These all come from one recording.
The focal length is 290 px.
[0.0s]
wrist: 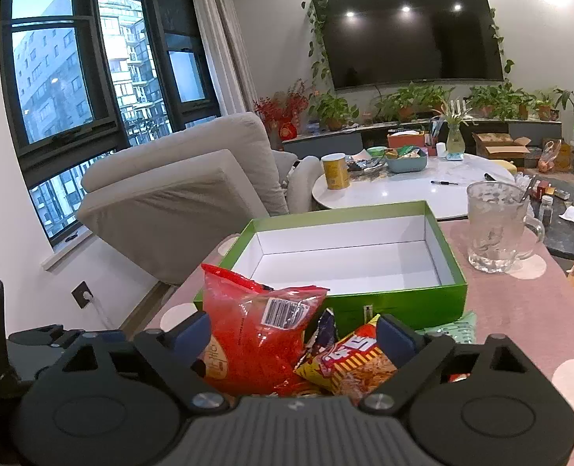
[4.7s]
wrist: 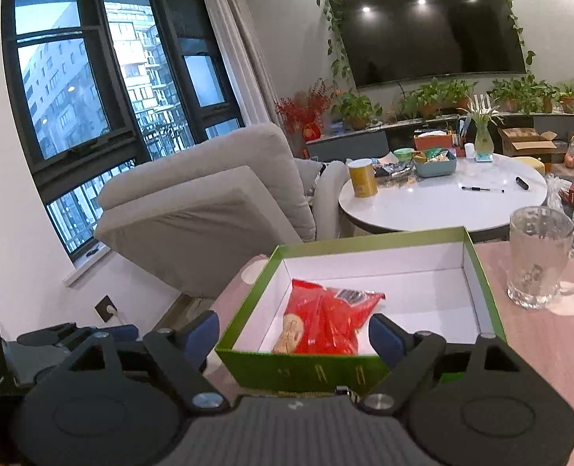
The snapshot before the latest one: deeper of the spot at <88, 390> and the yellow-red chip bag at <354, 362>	the yellow-red chip bag at <354, 362>
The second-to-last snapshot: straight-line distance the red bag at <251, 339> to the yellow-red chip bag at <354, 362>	8.6 centimeters
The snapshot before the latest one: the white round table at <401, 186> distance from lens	89.7 centimeters
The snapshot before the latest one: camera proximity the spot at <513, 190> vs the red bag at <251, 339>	the red bag at <251, 339>
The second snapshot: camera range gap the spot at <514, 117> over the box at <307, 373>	141.2 centimeters
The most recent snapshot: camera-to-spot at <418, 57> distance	186.3 centimeters
